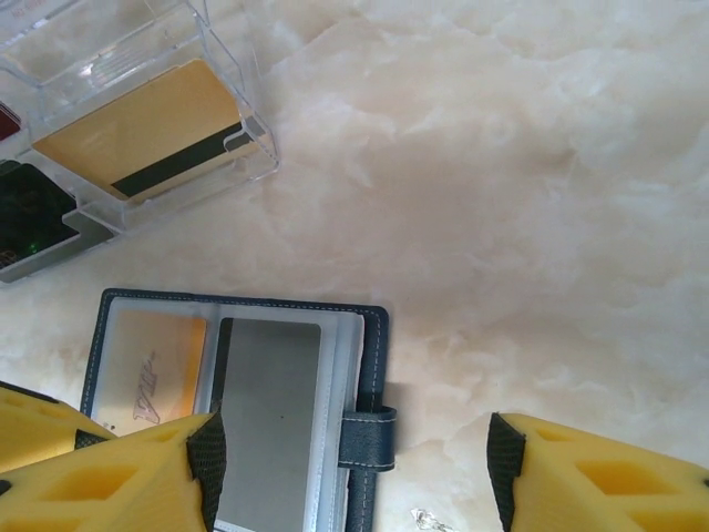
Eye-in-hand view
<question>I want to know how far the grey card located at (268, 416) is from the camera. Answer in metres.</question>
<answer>0.183 metres</answer>
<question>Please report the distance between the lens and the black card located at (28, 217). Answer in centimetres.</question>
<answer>22.6 centimetres</answer>
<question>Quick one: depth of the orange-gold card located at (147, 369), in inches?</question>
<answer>8.2 inches</answer>
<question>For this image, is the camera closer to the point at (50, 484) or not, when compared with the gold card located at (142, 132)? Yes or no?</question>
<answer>yes</answer>
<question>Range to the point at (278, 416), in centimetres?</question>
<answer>18.2 centimetres</answer>
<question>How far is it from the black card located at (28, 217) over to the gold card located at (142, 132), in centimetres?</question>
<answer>8.5 centimetres</answer>
